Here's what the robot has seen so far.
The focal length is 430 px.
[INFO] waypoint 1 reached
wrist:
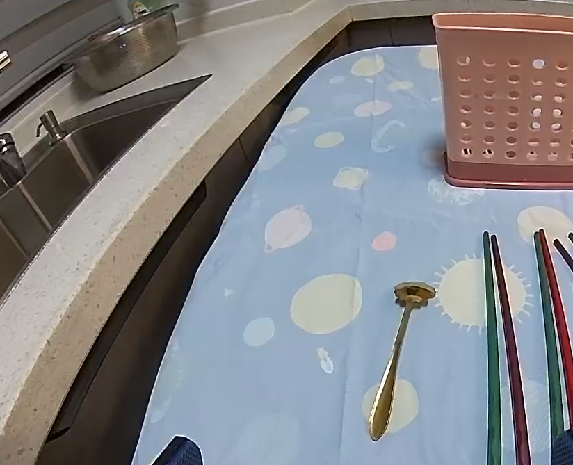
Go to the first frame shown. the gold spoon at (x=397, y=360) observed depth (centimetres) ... 25
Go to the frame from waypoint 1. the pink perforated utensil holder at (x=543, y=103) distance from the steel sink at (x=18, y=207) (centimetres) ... 80
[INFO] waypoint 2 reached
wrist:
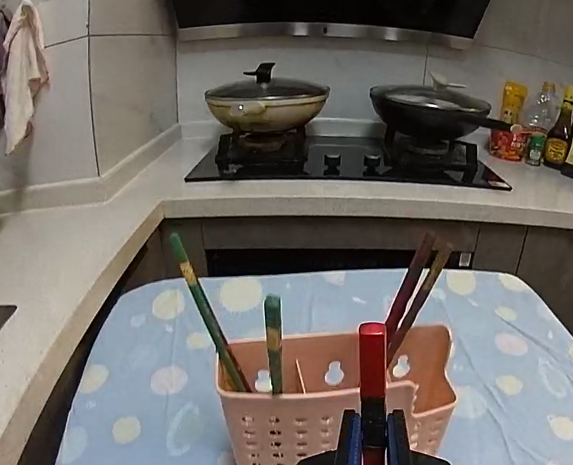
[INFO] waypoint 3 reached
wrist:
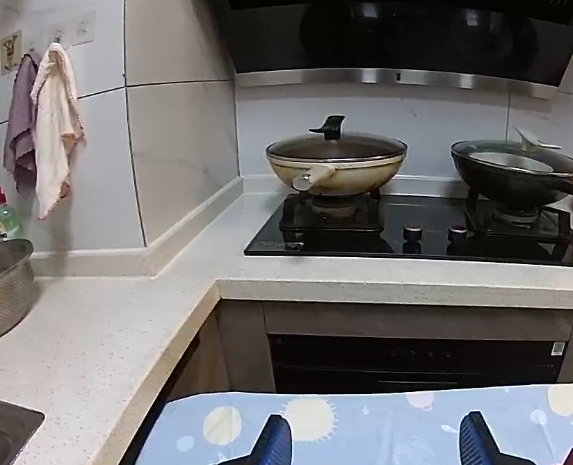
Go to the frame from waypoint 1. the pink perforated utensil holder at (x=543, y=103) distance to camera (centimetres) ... 28
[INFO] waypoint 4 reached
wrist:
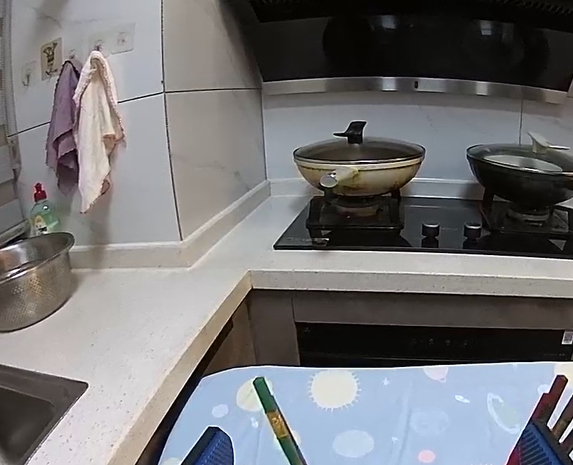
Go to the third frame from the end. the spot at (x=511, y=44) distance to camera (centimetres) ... 119
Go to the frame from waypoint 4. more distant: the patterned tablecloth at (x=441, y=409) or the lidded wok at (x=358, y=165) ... lidded wok
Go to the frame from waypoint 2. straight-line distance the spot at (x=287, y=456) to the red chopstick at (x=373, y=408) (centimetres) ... 22
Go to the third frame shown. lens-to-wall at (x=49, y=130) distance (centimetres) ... 69
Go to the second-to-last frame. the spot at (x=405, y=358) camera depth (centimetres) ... 75
